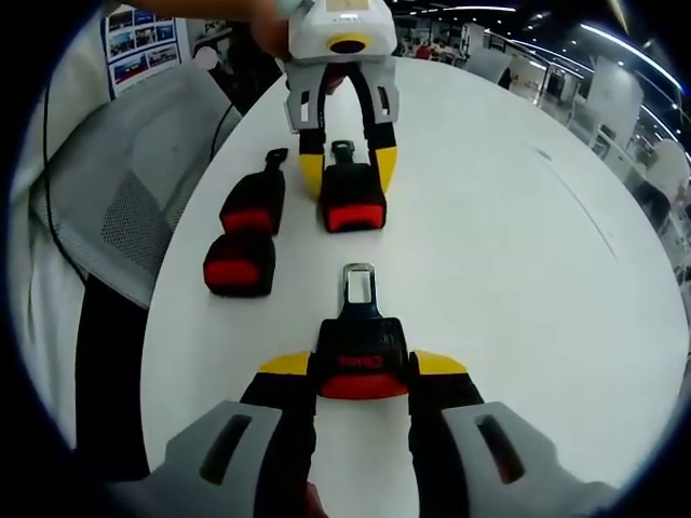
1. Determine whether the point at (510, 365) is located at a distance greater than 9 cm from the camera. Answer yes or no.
yes
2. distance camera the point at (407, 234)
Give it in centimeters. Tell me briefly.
The distance between the lens and the point at (407, 234) is 20.3 cm.
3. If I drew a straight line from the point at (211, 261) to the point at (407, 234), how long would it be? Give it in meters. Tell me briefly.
Measured in 3D, the distance from the point at (211, 261) to the point at (407, 234) is 0.166 m.
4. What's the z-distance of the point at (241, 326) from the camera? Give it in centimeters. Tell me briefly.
The range from the camera to the point at (241, 326) is 15.2 cm.
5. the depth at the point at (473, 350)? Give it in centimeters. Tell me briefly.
In camera coordinates, the point at (473, 350) has a depth of 14.0 cm.
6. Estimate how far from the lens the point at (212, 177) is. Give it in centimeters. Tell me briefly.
The point at (212, 177) is at a depth of 27.3 cm.
